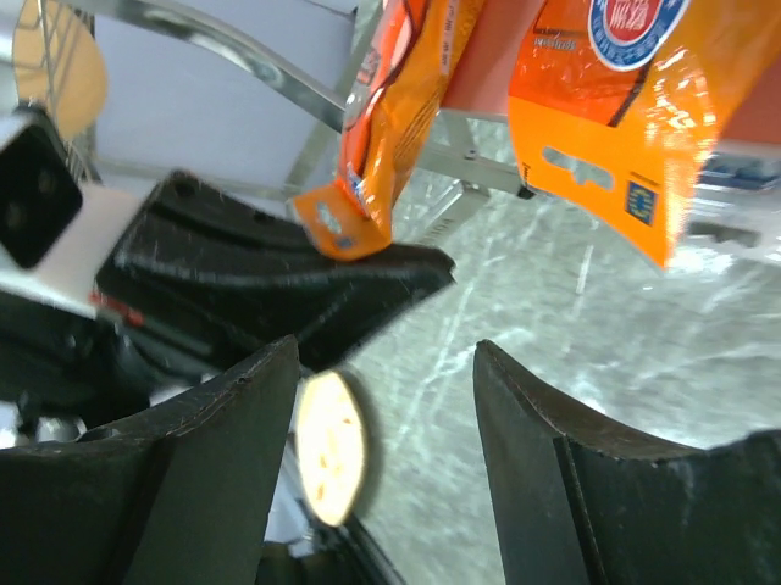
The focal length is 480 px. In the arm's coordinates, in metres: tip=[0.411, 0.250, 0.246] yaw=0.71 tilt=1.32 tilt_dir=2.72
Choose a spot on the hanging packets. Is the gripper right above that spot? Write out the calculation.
Hanging packets: pixel (622, 121)
Going straight down, the gripper lands at: (743, 364)
Offset right in the picture ≈ 0.075 m (measured parallel to the ground, though from here the point appears left of the landing spot)
Offset up in the picture ≈ 0.045 m
Picture right, in the arm's axes = (cos(yaw), sin(yaw)) = (cos(0.71), sin(0.71)) = (0.758, 0.652)
Picture up, in the arm's axes = (-sin(yaw), cos(yaw)) = (-0.652, 0.758)
Move = offset right × picture right + offset up × picture up = 0.075 × (0.758, 0.652) + 0.045 × (-0.652, 0.758) = (0.028, 0.083) m
Target = tip + move = (0.411, 0.250) + (0.028, 0.083) = (0.439, 0.333) m
Distance to move = √(0.028² + 0.083²) = 0.088 m
Lined up (within 0.02 m)? 0.088 ≥ 0.02, so no
